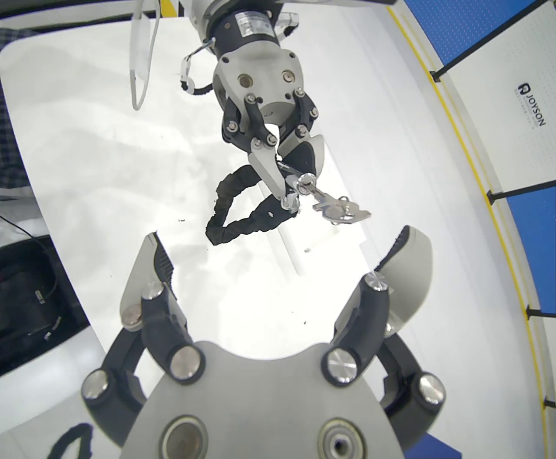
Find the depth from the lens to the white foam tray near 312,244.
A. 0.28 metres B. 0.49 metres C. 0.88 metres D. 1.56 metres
B
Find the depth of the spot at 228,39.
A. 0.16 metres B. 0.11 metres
A
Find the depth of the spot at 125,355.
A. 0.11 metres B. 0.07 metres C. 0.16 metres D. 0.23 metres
B
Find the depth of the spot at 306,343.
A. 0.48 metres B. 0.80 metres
A
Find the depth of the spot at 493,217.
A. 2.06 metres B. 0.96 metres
A
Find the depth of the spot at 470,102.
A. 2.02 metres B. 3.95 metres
A
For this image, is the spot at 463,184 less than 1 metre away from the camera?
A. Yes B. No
B
